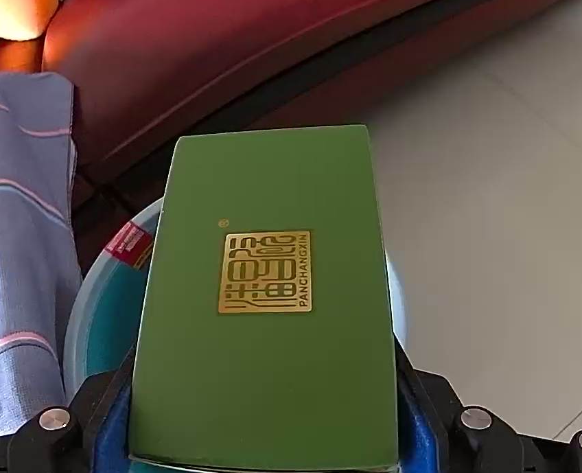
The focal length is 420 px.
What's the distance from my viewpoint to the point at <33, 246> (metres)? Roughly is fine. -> About 0.28 m.
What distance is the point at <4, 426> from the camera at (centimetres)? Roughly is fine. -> About 18 cm.
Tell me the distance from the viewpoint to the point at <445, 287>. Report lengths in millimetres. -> About 653 mm.
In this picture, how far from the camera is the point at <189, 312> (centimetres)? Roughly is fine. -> About 10 cm.
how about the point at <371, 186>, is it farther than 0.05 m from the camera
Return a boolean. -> True
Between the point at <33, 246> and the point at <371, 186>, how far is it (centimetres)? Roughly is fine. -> About 28 cm.
